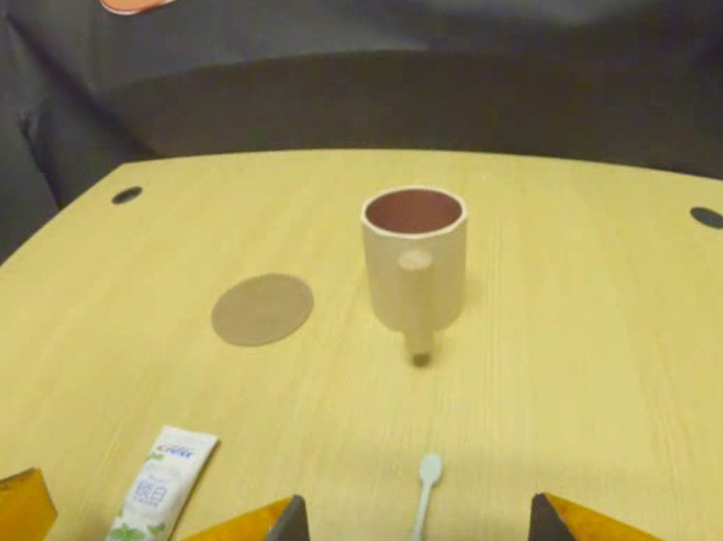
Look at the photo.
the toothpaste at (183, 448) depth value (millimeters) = 279
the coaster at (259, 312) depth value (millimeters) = 388
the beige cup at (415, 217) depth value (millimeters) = 351
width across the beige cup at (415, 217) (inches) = 2.7
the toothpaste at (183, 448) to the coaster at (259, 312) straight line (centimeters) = 15.8
